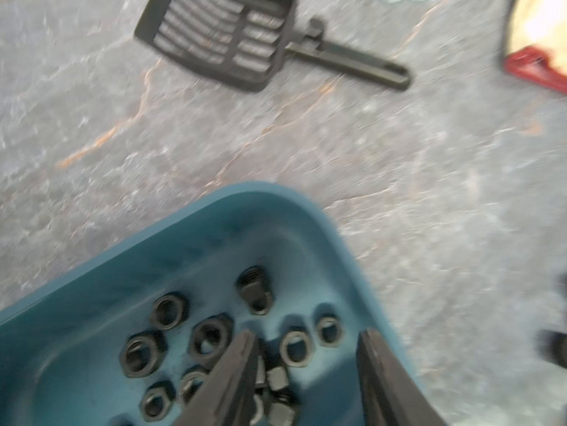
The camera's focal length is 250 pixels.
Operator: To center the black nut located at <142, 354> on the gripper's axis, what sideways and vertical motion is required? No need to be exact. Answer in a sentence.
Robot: Correction is 4 inches to the left and 3 inches down.
